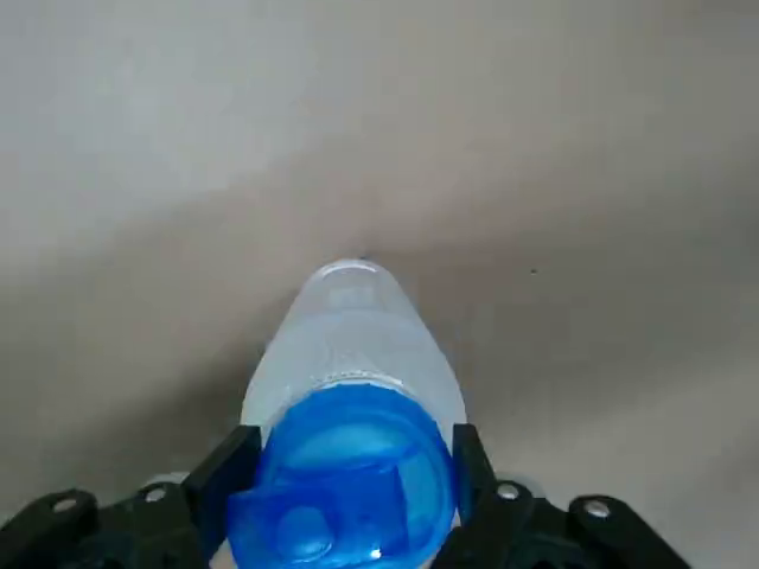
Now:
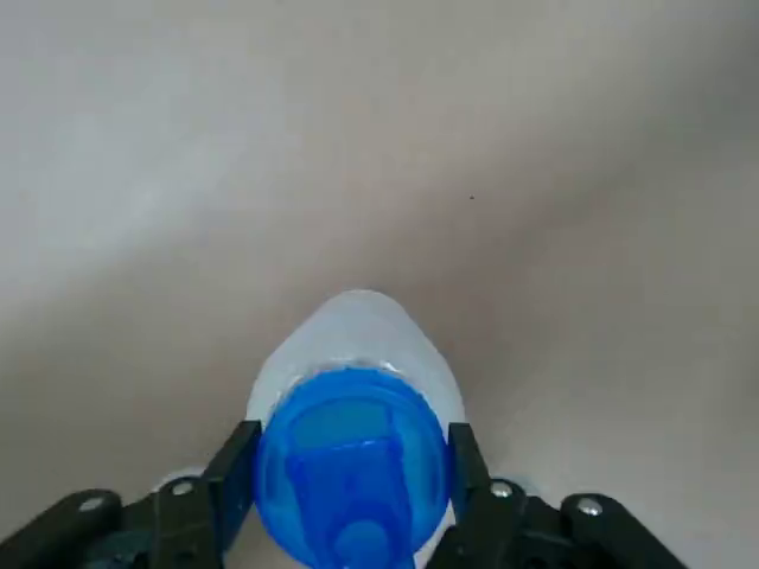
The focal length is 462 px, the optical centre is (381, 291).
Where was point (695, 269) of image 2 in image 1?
[714, 366]
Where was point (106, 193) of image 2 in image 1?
[187, 208]
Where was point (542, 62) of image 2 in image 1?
[630, 156]
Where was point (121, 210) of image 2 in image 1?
[199, 226]
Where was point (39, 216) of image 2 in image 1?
[121, 218]
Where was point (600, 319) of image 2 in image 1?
[617, 393]
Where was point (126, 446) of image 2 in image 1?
[173, 429]
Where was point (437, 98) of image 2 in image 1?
[520, 173]
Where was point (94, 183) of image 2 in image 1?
[177, 196]
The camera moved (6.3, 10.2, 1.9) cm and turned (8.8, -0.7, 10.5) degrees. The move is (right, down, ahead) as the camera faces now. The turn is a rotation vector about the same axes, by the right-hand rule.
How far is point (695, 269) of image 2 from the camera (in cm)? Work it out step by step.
Same point in image 1: (714, 366)
Lens distortion: small
Corrected for the turn = (714, 366) rotated by (-8.8, 0.7, -10.5) degrees = (747, 376)
Shift in y = 376 - 269 = 107 px
Pixels from centre = 376 - 291 = 85 px
Depth = (focal length * move down - pixels from centre * move ahead) / shift = (462 * 10.2 - 85 * 1.9) / 107 = (4712.4 - 161.5) / 107 = 4550.9 / 107 = 42.5 cm
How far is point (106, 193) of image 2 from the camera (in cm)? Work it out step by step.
Same point in image 1: (187, 208)
Lens distortion: small
Corrected for the turn = (187, 208) rotated by (-8.8, 0.7, -10.5) degrees = (190, 315)
Shift in y = 315 - 193 = 122 px
Pixels from centre = 315 - 291 = 24 px
Depth = (focal length * move down - pixels from centre * move ahead) / shift = (462 * 10.2 - 24 * 1.9) / 122 = (4712.4 - 45.6) / 122 = 4666.8 / 122 = 38.3 cm
